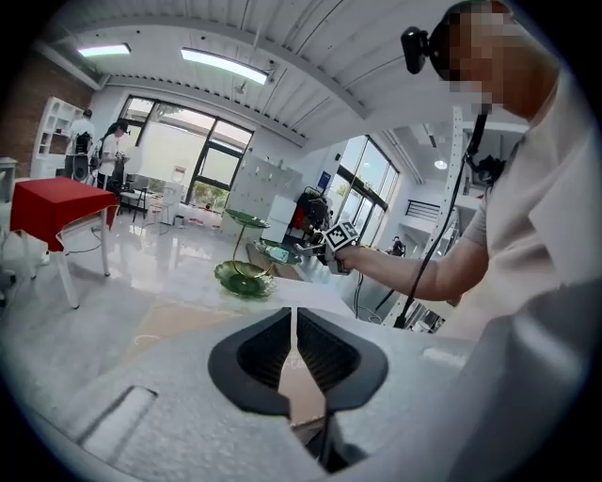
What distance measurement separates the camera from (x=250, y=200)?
280.2cm

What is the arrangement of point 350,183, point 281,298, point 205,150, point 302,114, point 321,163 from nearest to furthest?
point 281,298 → point 302,114 → point 205,150 → point 321,163 → point 350,183

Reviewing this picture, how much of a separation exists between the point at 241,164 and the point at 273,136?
1136 millimetres

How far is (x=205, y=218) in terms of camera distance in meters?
2.732

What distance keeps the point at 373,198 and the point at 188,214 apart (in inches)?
233.14

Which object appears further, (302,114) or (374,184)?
(374,184)

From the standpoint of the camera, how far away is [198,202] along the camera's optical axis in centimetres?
293.9

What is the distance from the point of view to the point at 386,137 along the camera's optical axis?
3875 millimetres

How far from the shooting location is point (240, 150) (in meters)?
2.984

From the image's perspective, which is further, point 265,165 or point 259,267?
point 265,165

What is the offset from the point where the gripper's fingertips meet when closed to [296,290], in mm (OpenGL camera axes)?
(-15, -201, -573)

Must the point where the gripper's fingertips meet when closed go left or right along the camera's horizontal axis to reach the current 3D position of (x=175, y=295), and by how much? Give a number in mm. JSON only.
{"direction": "left", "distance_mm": 381}

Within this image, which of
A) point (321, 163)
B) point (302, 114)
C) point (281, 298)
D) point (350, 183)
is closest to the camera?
point (281, 298)

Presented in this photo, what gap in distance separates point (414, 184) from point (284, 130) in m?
6.401

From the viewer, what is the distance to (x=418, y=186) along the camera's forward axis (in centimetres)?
518.7

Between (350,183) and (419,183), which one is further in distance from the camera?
(419,183)

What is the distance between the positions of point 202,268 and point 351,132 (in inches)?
105.46

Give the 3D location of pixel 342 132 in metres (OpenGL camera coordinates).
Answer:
(0.777, 1.860, -2.085)

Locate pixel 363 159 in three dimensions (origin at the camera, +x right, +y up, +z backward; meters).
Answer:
(2.287, 2.786, -4.365)

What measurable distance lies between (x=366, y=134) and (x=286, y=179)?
5.933 ft

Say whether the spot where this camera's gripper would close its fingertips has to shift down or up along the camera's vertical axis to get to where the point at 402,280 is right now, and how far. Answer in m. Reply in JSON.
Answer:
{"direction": "down", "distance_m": 0.049}

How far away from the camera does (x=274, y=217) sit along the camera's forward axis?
10.172ft

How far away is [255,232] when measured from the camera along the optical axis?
305.8cm

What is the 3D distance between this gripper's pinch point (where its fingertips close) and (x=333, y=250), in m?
0.320

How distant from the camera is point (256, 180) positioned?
2721 mm

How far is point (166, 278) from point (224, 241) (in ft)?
8.639

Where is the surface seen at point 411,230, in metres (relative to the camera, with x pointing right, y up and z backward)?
(5.111, 0.402, -5.448)
